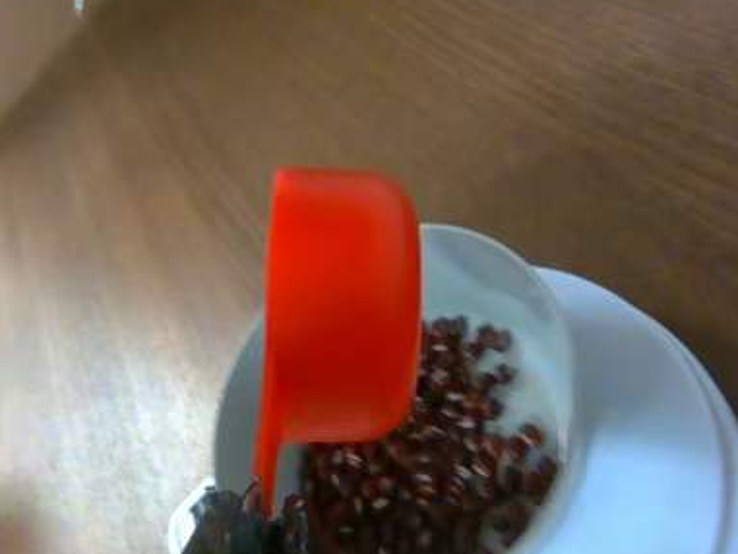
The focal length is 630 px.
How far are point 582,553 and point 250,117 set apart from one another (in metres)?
0.373

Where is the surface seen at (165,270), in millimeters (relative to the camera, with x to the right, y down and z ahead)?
(-144, -5, 428)

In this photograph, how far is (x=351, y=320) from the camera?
0.099m

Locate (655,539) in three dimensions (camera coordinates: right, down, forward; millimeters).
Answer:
(75, 70, 177)

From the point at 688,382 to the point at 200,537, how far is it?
6.36 inches

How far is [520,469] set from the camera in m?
0.197

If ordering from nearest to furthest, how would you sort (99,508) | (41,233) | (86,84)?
(99,508) < (41,233) < (86,84)

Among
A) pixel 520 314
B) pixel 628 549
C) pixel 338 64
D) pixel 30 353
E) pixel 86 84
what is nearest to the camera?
pixel 628 549

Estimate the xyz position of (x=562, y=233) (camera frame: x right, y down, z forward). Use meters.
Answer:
(0.080, -0.018, 0.283)

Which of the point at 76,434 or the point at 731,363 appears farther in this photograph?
the point at 76,434

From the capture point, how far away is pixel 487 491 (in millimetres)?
197

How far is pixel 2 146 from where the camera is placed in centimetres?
76.4

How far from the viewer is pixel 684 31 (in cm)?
30.2

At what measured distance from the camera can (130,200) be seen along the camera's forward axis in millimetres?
505

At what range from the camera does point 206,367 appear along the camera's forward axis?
35.9 centimetres

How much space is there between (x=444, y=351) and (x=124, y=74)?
1.827 feet

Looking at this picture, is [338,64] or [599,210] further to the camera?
[338,64]

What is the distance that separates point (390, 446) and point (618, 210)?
5.46 inches

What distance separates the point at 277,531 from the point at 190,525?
0.765 ft

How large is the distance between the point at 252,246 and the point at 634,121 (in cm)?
21.5

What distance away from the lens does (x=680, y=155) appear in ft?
0.896

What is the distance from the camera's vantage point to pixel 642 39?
1.021 feet
